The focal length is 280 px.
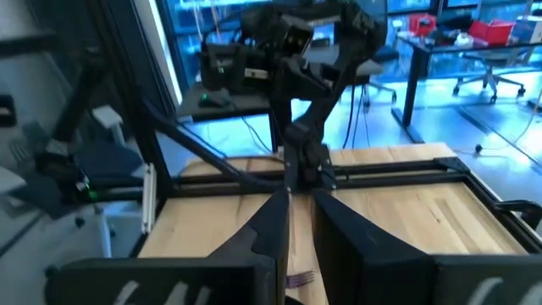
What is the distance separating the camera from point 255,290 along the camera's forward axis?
0.036 m

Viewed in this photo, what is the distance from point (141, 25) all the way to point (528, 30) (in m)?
3.524

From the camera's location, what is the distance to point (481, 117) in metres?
2.806

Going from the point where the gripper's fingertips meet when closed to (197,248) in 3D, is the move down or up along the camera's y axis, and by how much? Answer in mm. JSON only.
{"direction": "down", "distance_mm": 175}

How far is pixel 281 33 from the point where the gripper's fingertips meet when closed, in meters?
0.367

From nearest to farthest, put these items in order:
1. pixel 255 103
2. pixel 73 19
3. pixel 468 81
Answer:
1. pixel 255 103
2. pixel 73 19
3. pixel 468 81

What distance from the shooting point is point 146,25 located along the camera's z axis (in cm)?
306.2

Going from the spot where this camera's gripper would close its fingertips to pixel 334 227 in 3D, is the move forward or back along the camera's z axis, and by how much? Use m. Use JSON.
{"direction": "back", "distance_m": 0.035}

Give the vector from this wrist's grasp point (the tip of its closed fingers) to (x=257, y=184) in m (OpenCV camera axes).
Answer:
(-0.058, 0.059, 0.567)

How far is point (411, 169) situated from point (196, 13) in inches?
134.85

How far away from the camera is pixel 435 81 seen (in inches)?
143.65

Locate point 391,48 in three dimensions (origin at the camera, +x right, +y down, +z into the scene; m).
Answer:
(1.354, -1.222, 3.201)

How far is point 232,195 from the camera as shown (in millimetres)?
686

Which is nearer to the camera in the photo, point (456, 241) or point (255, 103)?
point (456, 241)

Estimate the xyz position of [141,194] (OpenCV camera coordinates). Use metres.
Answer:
(-0.349, 0.108, 0.709)

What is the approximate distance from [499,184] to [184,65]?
3467mm

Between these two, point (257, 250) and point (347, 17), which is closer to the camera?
point (257, 250)

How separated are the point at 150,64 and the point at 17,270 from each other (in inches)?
91.29

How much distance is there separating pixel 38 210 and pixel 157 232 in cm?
115.0

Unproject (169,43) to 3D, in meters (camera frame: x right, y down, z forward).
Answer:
(-1.313, -1.347, 3.363)

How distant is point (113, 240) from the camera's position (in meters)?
1.679

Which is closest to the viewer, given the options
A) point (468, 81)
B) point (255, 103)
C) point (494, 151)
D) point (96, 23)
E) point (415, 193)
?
point (96, 23)

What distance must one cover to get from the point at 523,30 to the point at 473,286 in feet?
9.106

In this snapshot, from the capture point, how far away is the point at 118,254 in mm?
1592

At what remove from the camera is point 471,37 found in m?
2.123

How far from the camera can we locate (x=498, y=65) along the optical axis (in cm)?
308.3

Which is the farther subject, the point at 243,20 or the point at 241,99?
the point at 241,99
